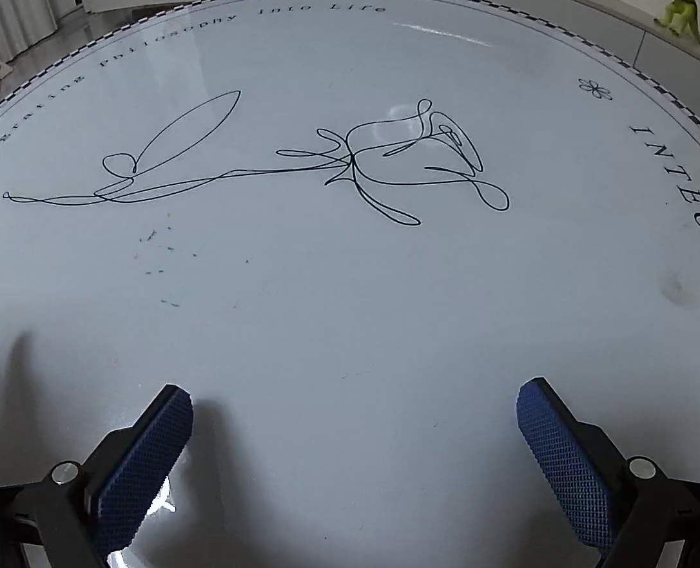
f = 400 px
I need to know which is nearer the camera, the spot at pixel x=78, y=22 or the spot at pixel x=391, y=507.
Answer:
spot at pixel x=391, y=507
I need to know which is nearer the camera, the spot at pixel x=249, y=405 or the spot at pixel x=539, y=441.
Answer:
spot at pixel x=539, y=441
I need to know which is nearer the camera, the spot at pixel x=342, y=483 or the spot at pixel x=249, y=322.
Answer:
spot at pixel x=342, y=483
Camera distance of the spot at pixel x=48, y=401 in centimeters? A rough figure will do. Leave out the unit.
Answer:
11
